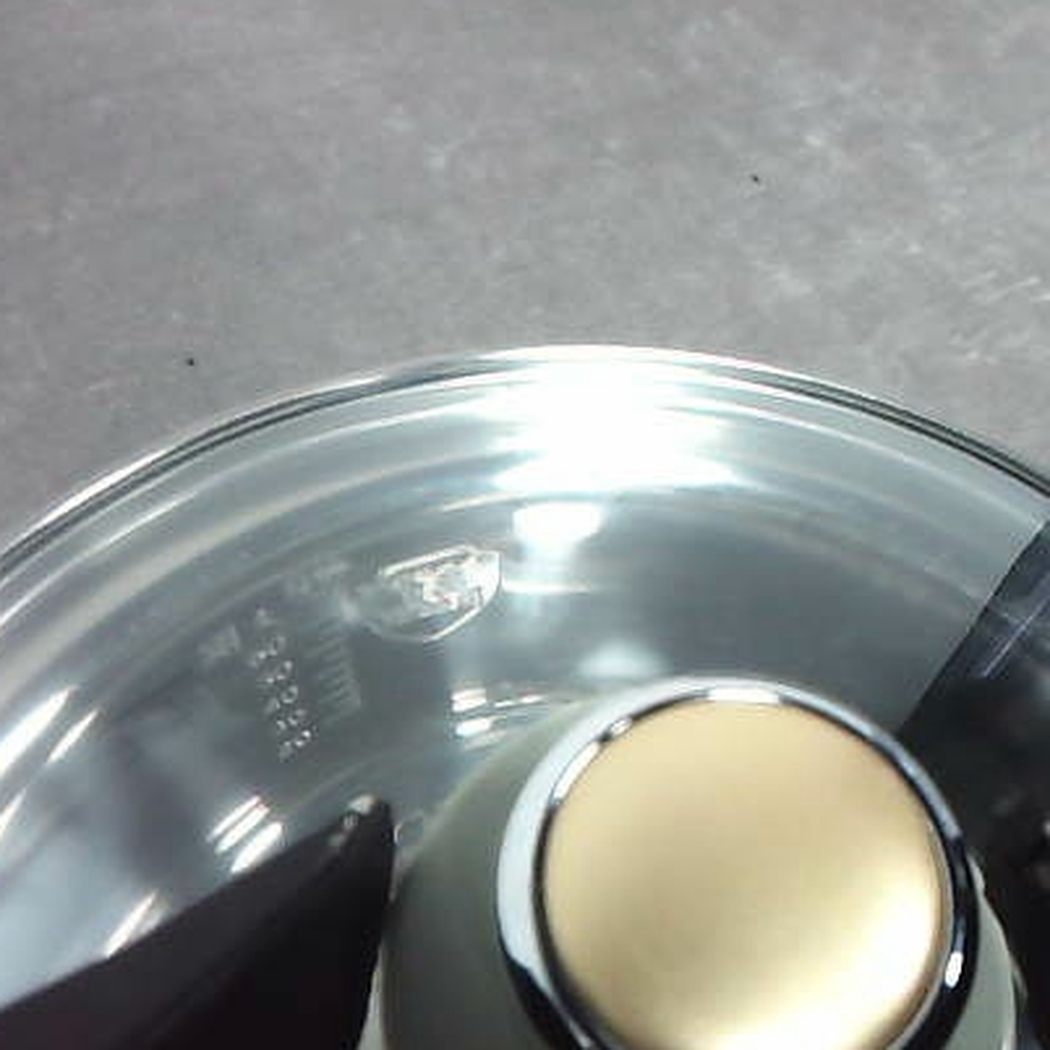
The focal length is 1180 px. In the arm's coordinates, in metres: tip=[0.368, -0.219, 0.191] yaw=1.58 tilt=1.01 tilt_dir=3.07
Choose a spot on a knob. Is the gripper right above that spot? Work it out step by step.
Knob: pixel (737, 907)
Spot straight below the gripper: (692, 836)
Gap right in the image ≈ 0.002 m
Gap up in the image ≈ -0.017 m
Image right, in the arm's axes = (cos(yaw), sin(yaw)) = (cos(1.58), sin(1.58)) = (-0.009, 1.000)
Image up, in the arm's axes = (-sin(yaw), cos(yaw)) = (-1.000, -0.009)
Move = gap right × image right + gap up × image up = 0.002 × (-0.009, 1.000) + (-0.017) × (-1.000, -0.009) = (0.017, 0.002) m
Target = tip + move = (0.368, -0.219) + (0.017, 0.002) = (0.385, -0.217) m
Distance to move = √(0.017² + 0.002²) = 0.017 m
Lined up (within 0.02 m)? 0.017 < 0.02, so yes
